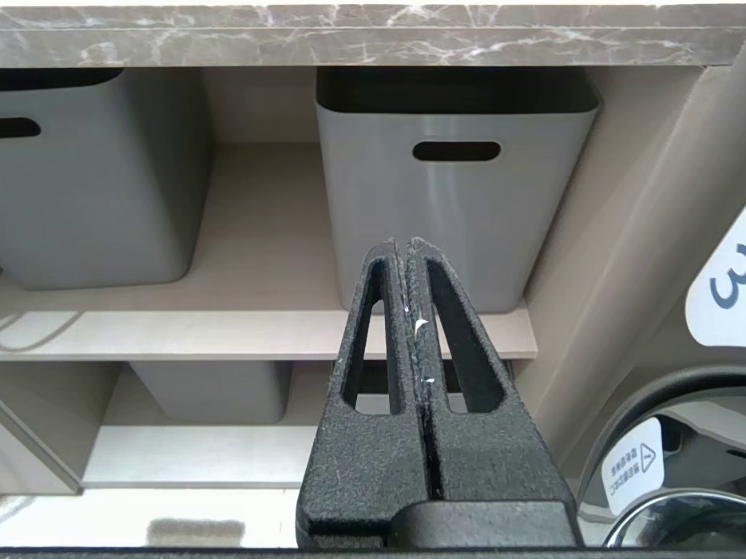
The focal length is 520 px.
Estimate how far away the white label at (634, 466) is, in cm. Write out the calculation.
Real span ≈ 4.6 cm
Opposite edges: (619, 441), (650, 491)
Span in the image = sqrt((650 - 619)^2 + (491 - 441)^2) = 59 px
Distance from the camera = focal length * real span / span in the image = 520 * 4.6 / 59 = 40.5 cm
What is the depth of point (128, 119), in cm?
51.8
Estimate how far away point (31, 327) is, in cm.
65.9
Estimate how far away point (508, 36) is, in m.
0.30
